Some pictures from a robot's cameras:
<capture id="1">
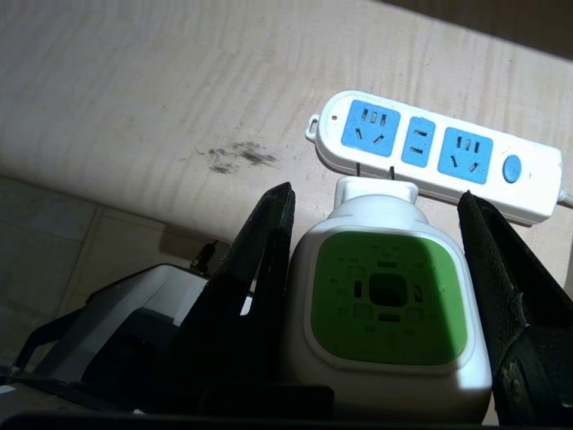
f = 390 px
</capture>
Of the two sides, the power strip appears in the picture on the right.
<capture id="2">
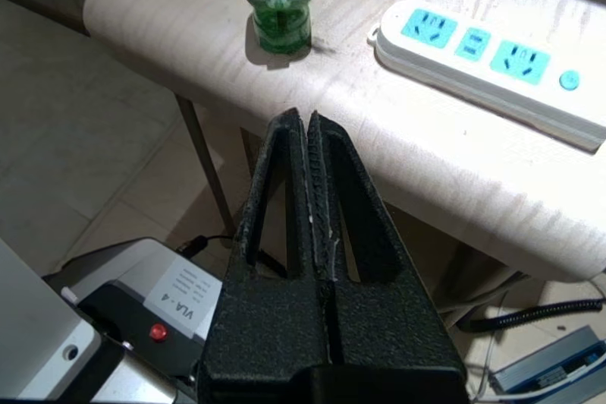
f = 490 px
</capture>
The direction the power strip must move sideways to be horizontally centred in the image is left.
